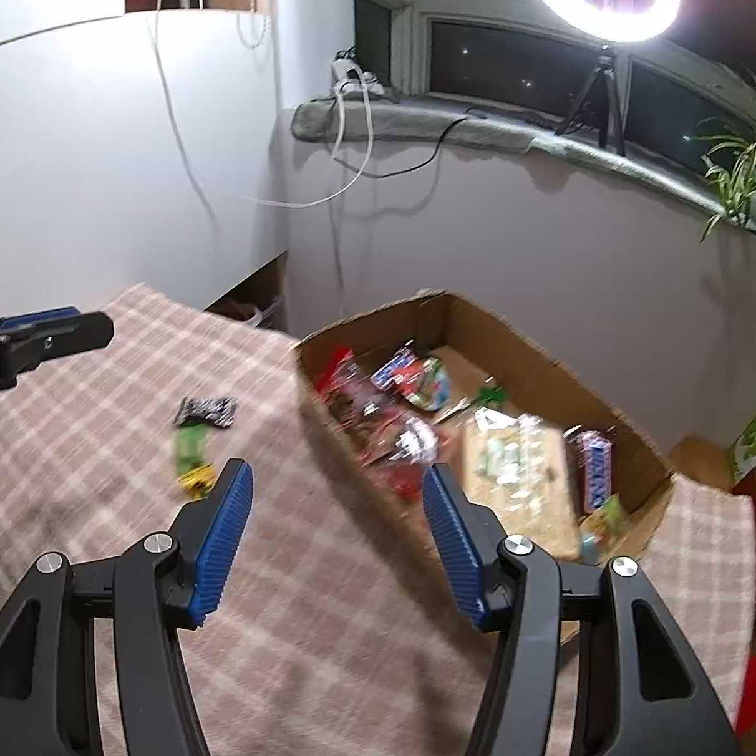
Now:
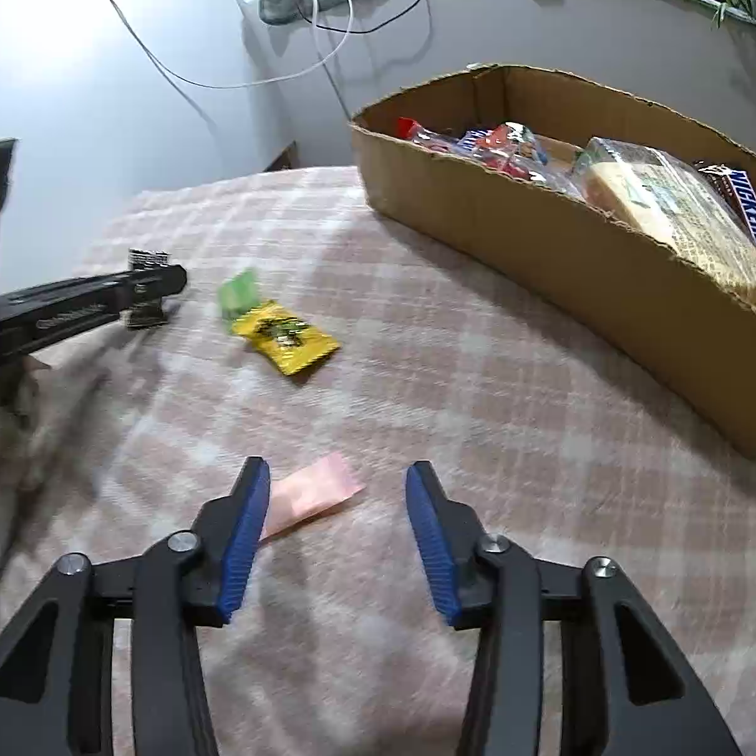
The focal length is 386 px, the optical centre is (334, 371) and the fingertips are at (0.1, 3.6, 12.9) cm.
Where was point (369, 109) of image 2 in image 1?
[314, 340]
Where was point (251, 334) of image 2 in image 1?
[190, 486]
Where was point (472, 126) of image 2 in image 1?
[404, 345]
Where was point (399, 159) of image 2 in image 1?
[312, 406]
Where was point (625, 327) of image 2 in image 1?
[426, 558]
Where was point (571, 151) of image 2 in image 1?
[479, 383]
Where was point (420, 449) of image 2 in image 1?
[269, 593]
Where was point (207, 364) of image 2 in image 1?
[156, 493]
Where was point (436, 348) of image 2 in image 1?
[300, 535]
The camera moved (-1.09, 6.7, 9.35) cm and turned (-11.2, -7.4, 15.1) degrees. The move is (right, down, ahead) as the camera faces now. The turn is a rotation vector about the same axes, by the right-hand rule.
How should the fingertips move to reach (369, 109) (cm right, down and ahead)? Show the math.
In image 1: (314, 340)
Lens distortion: too large to triangulate
Estimated depth ≈ 17.7 cm
Right of the camera ≈ 2.0 cm
Down from the camera ≈ -14.5 cm
From the fingertips = (right, down, depth) - fingertips = (2.0, -14.5, 17.7) - (0.1, 3.6, 12.9) = (1.9, -18.1, 4.8) cm
Would the fingertips close on that exact spot? no
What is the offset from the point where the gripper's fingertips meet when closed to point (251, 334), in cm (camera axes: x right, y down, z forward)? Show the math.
In image 1: (190, 486)
Lens distortion: too large to triangulate
Estimated depth ≈ 17.6 cm
Right of the camera = (x - centre x) · depth / focal length = (251 - 334) · 17.6 / 386 = -3.8 cm
Down from the camera = (y - centre y) · depth / focal length = (334 - 371) · 17.6 / 386 = -1.7 cm
From the fingertips = (right, down, depth) - fingertips = (-3.8, -1.7, 17.6) - (0.1, 3.6, 12.9) = (-3.9, -5.3, 4.7) cm
Would the fingertips close on that exact spot? no
